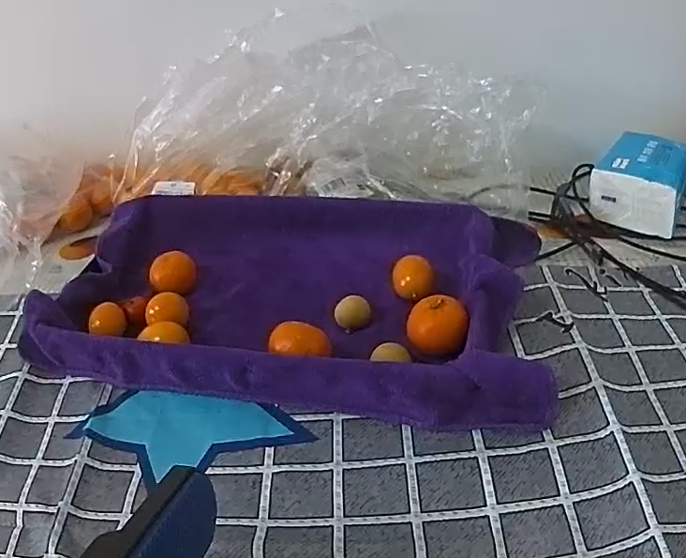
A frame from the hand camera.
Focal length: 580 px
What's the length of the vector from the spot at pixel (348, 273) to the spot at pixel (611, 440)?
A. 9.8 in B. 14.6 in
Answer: A. 9.8 in
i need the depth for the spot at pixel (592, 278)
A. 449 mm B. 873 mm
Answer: A. 449 mm
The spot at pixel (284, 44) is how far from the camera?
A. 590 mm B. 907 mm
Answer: A. 590 mm
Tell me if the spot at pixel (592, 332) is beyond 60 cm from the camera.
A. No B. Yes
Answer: A. No
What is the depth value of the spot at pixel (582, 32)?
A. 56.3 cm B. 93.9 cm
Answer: A. 56.3 cm
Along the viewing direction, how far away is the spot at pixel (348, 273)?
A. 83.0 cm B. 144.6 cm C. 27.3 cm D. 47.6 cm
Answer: D. 47.6 cm
